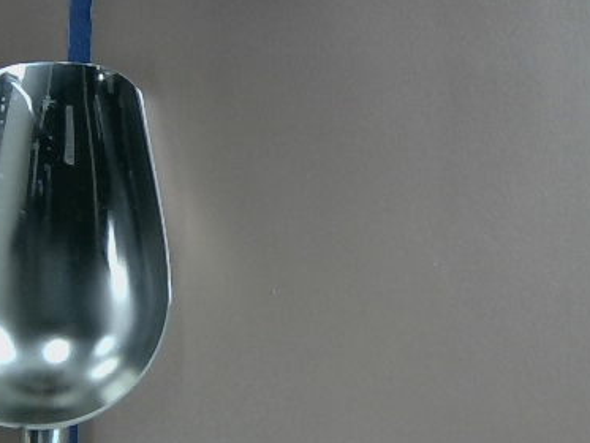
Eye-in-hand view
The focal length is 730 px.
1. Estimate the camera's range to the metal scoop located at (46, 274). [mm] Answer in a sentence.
Seen from the camera, the metal scoop located at (46, 274) lies at a depth of 295 mm.
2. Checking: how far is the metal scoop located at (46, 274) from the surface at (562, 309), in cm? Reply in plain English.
Straight-line distance, the metal scoop located at (46, 274) to the surface at (562, 309): 22.8 cm.
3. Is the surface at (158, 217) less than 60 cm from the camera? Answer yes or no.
yes
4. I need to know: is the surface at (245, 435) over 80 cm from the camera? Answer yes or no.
no
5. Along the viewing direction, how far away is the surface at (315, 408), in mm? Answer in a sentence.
The camera sees the surface at (315, 408) at a depth of 337 mm.
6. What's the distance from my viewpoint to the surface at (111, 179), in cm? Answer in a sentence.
The distance between the lens and the surface at (111, 179) is 30.3 cm.
